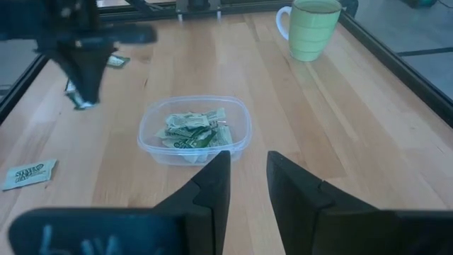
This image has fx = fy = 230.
Query: Give the along-axis distance from the fingertip plane to the green mug at (313, 14). In centimeters, please. Digits only.
Result: 34.7
Query: How far is the green mug at (313, 14) displaced vertically from the end effector's aim, in the end effector frame, in centimeters? Digits only. Positive means up.
Result: 10.0
Query: What left-right and up-down translation of the end effector aligns it with the whitish packet at (27, 174), leaving depth alone, in centimeters? Digits only. Count right and up as positive.
Result: (-27.8, -11.1)
Query: Looking at the gripper, is the green mug at (313, 14) off to its left or its right?
Result: right
Query: Along the gripper's pointing direction, would the whitish packet at (27, 174) lie beyond a 10 centimetres advance?
Result: yes
